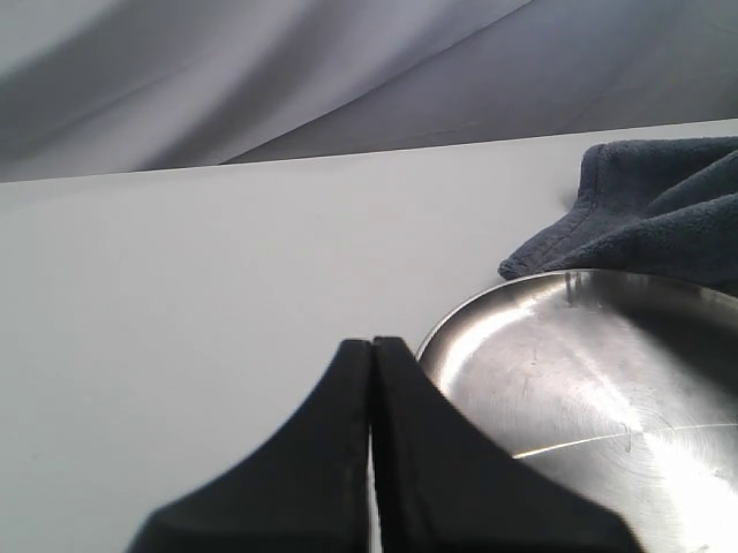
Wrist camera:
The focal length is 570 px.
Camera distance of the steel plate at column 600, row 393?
about 32 centimeters
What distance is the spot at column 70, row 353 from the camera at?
about 40 centimeters
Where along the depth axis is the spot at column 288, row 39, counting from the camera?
about 103 centimeters
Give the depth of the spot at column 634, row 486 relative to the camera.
about 28 centimeters
